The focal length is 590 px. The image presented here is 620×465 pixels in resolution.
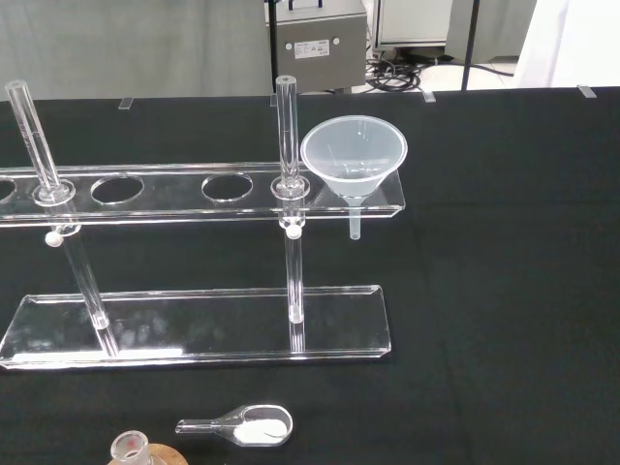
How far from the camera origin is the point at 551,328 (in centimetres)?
64.6

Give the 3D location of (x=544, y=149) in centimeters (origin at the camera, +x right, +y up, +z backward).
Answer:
(35.8, 13.0, -92.0)

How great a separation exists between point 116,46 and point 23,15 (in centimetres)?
26.9

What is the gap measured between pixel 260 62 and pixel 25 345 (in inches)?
58.47

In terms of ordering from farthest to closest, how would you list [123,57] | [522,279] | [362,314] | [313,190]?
[123,57]
[522,279]
[362,314]
[313,190]

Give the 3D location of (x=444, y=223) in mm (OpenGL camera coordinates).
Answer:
(173, 14, -782)

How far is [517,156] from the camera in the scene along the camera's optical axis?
905 mm

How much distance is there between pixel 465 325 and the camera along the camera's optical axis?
2.126ft

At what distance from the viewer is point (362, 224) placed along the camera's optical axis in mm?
779

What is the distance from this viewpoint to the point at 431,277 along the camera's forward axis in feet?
2.31

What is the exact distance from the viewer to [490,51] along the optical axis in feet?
7.78

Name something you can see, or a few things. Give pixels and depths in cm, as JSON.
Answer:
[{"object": "funnel", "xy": [354, 162], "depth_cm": 53.1}]

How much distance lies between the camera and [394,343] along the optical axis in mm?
627

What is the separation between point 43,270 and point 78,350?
5.60 inches

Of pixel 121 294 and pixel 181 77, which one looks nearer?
pixel 121 294

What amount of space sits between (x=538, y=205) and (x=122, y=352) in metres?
0.56

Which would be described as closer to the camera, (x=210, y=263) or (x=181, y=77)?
(x=210, y=263)

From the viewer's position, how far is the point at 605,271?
2.343 feet
